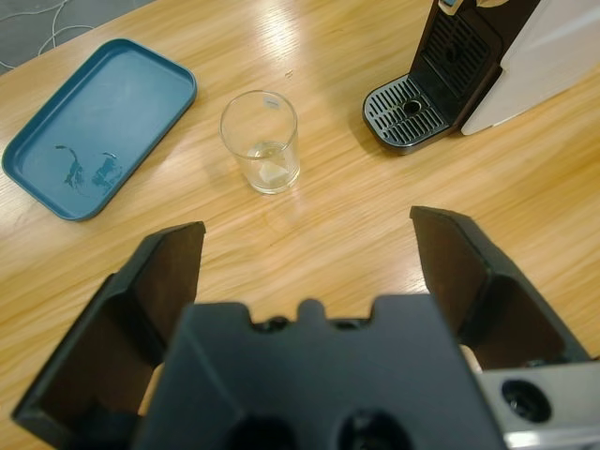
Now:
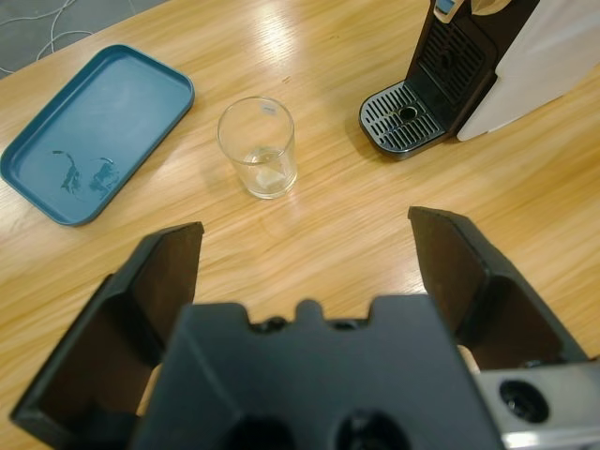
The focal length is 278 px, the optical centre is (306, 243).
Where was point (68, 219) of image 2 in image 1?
[72, 214]
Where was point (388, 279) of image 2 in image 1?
[391, 274]
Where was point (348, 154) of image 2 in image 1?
[351, 148]
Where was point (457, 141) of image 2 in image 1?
[461, 135]
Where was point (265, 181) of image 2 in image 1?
[268, 176]
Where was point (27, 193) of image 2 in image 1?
[31, 188]
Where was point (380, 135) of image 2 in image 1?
[383, 129]
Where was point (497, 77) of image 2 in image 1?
[502, 70]
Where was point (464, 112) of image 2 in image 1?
[469, 106]
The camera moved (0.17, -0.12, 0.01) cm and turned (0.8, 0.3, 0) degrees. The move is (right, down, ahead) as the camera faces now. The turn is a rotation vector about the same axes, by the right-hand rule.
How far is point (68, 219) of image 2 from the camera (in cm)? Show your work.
In image 1: (72, 214)
Lens distortion: small
With the camera's turn undone = (72, 214) rotated by (-0.8, -0.3, 0) degrees = (70, 218)
Parallax in x = 70 − 68 = 2 px, too small to triangulate
Depth by eye ≈ 33.0 cm
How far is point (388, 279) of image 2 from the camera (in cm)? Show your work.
In image 1: (391, 274)
Lens distortion: small
With the camera's turn undone = (391, 274) rotated by (-0.8, -0.3, 0) degrees = (390, 278)
Parallax in x = 390 − 388 = 2 px, too small to triangulate
Depth by eye ≈ 29.7 cm
